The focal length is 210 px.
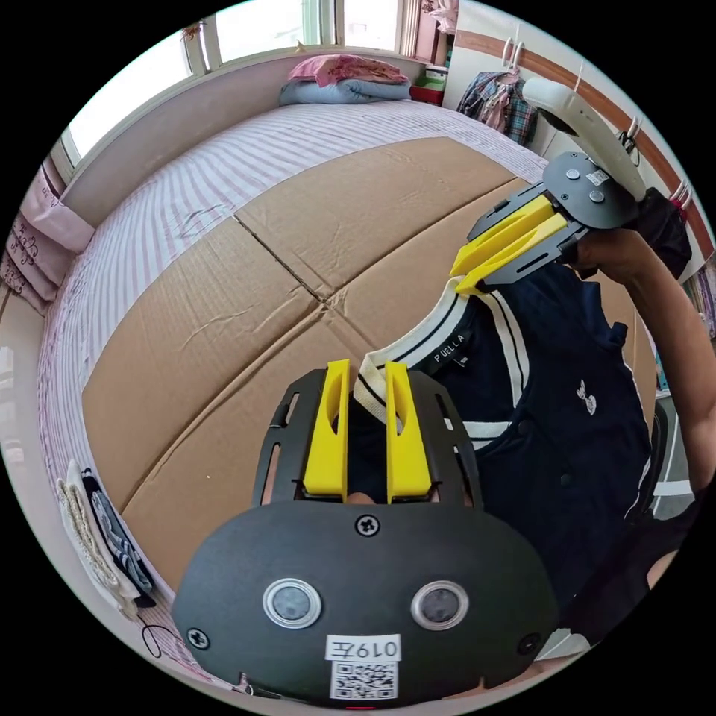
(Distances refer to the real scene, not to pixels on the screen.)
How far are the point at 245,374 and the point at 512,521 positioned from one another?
1.092ft

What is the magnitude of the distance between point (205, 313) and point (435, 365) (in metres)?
0.272

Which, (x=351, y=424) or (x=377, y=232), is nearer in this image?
(x=351, y=424)

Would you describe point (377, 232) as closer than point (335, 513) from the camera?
No

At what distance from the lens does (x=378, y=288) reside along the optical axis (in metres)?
0.228

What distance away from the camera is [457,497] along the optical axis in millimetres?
57

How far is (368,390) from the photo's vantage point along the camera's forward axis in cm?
18.6

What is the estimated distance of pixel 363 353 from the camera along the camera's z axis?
209mm

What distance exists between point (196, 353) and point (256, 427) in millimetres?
117

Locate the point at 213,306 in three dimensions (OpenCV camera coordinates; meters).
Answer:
(-0.183, -0.069, 0.216)

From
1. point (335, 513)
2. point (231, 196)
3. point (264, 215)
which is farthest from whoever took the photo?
point (231, 196)

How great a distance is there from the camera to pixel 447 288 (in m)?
0.218

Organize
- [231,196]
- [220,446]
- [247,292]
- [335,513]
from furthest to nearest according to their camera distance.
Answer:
[231,196], [247,292], [220,446], [335,513]

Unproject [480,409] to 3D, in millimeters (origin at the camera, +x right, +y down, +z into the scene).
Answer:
(117, 46, 185)

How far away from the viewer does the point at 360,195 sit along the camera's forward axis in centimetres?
26.7

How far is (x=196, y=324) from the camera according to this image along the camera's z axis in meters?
0.210

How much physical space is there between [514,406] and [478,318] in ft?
0.338

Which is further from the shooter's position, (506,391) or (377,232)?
(377,232)

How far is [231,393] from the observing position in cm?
19.4

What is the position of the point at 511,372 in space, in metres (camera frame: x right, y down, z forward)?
(0.161, 0.011, 0.192)

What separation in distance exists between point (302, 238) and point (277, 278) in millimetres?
69

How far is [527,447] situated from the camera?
171 millimetres

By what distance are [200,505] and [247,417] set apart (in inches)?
5.04
